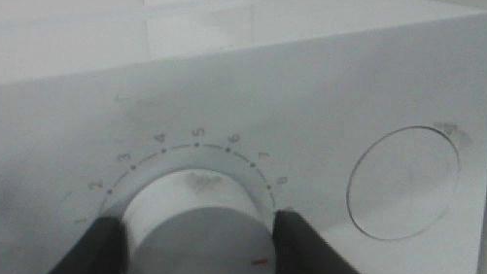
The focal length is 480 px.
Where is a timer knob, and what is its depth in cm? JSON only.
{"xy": [200, 267], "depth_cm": 10.6}
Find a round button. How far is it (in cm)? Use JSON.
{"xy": [405, 177], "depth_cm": 13.4}
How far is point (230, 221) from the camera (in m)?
0.103
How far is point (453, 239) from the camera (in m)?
0.145
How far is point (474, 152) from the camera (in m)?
0.138
